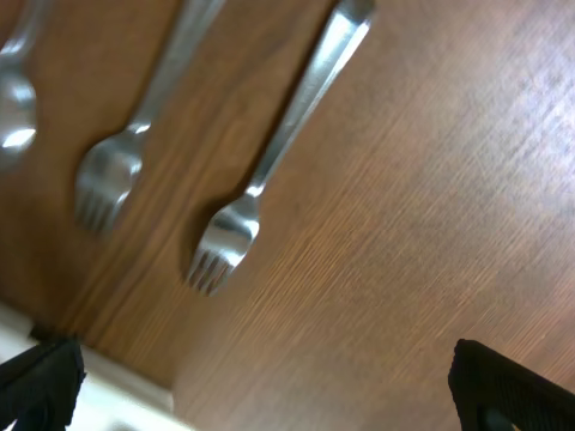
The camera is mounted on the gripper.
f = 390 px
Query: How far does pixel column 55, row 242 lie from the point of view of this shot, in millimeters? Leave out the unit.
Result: 225
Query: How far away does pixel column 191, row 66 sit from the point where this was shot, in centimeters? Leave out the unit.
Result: 20.3
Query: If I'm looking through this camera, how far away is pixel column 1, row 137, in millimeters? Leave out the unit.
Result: 206
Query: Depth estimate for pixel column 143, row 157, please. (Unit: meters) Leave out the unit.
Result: 0.215
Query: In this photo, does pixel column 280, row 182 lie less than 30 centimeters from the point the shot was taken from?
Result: yes
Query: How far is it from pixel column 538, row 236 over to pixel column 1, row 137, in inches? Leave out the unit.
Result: 12.5
